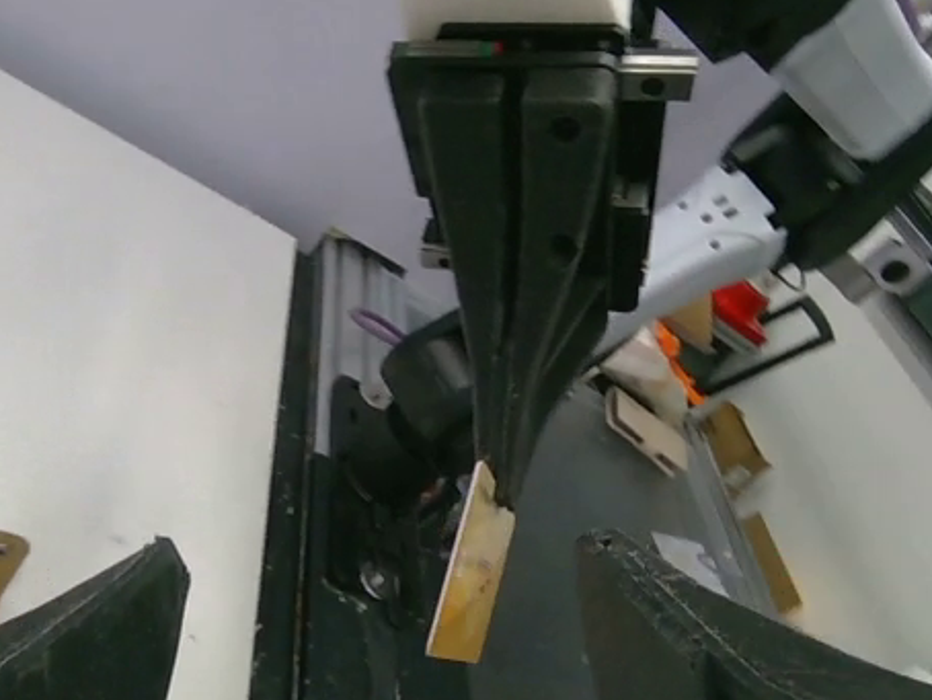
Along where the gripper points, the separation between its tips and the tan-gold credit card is 4 centimeters.
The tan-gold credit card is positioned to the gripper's right.
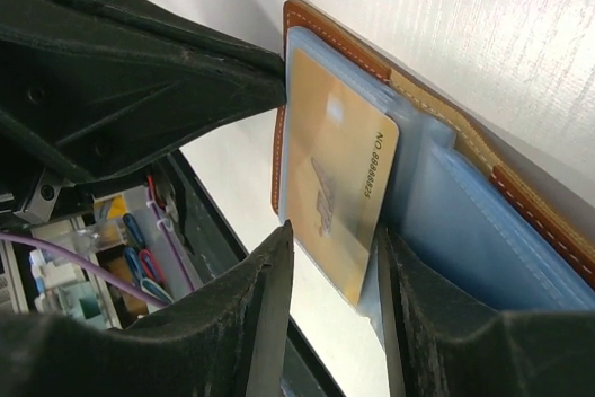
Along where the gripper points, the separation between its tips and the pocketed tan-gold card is 2 centimeters.
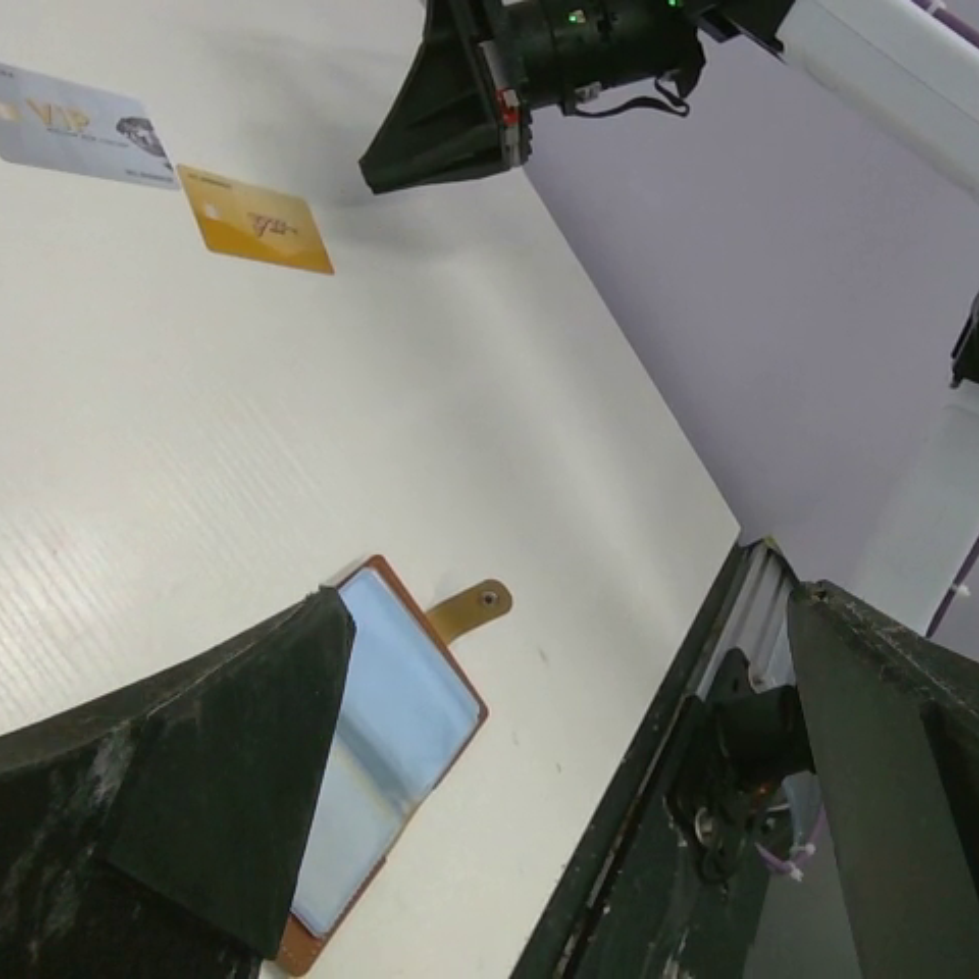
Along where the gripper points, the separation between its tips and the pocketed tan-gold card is 32 centimeters.
